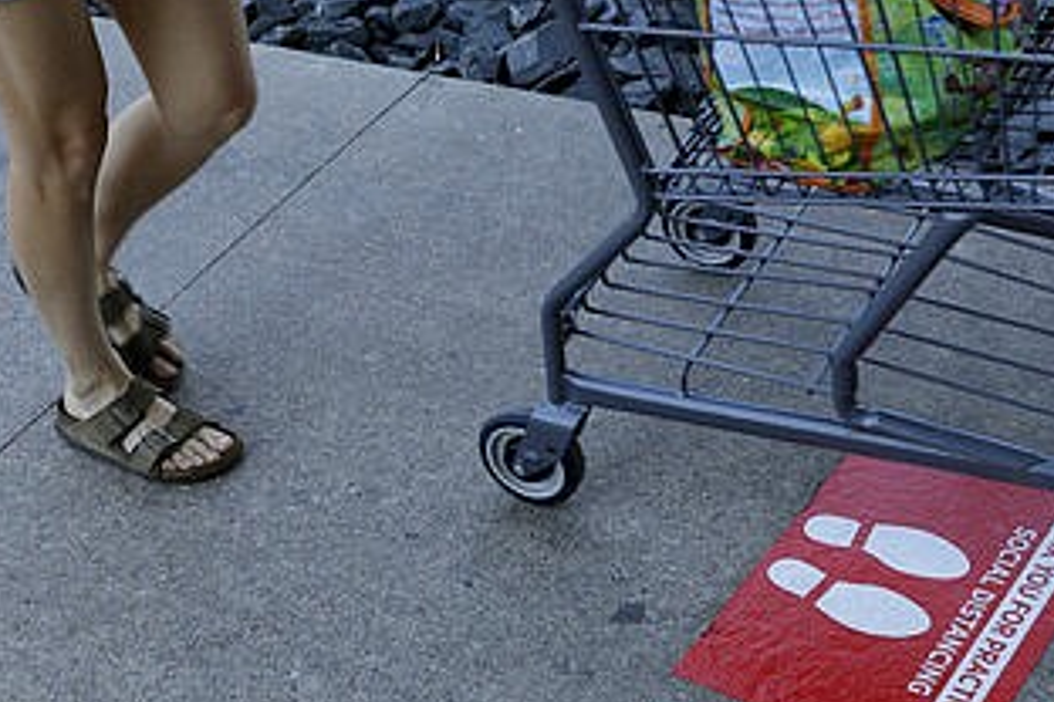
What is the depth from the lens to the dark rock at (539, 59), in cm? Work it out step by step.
Edges: (505, 75), (571, 42)
Actual size across the view: about 17.1 cm
Size in pixels = sqrt((571 - 505)^2 + (75 - 42)^2) = 74 px
Focal length: about 2050 px
Depth = focal length * actual size / size in pixels = 2050 * 17.1 / 74 = 473.7 cm
